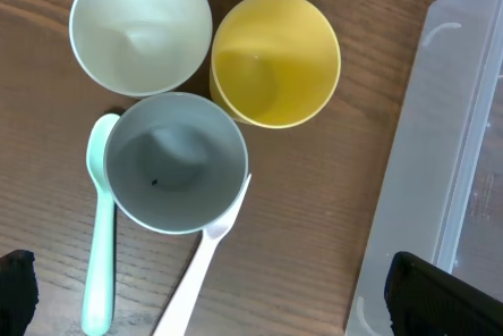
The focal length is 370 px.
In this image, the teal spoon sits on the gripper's left.
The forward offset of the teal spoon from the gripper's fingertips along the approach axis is 111 mm.
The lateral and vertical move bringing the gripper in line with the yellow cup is 52 mm right and 13 mm up.
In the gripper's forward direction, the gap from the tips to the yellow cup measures 204 mm.
